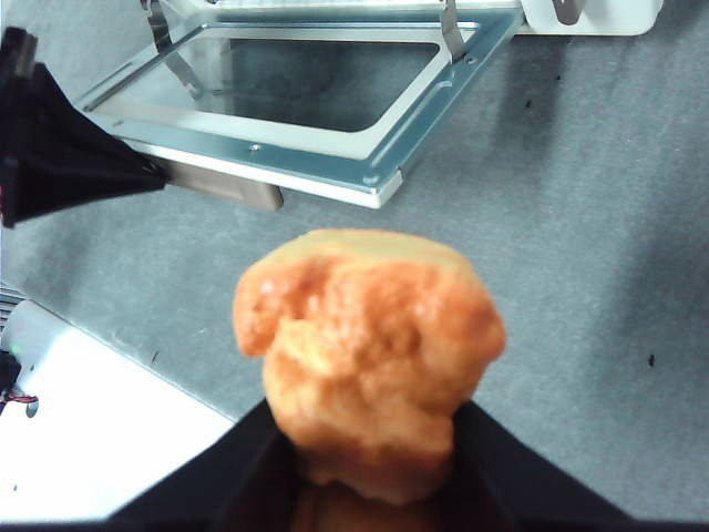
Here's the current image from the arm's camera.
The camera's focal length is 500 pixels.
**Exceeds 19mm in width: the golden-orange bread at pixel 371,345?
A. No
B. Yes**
B

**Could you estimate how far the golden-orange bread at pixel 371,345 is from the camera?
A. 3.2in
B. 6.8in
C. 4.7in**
A

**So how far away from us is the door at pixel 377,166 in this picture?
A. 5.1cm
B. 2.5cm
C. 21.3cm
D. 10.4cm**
C

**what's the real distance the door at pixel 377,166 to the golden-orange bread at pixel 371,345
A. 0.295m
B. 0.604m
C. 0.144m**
C

